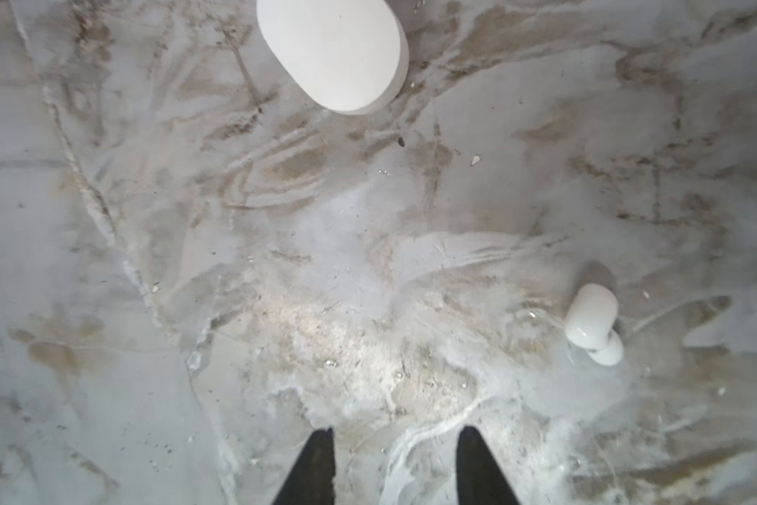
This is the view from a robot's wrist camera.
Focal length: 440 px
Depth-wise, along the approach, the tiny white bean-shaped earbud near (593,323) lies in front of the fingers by 0.05 m.
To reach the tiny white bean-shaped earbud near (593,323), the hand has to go right.
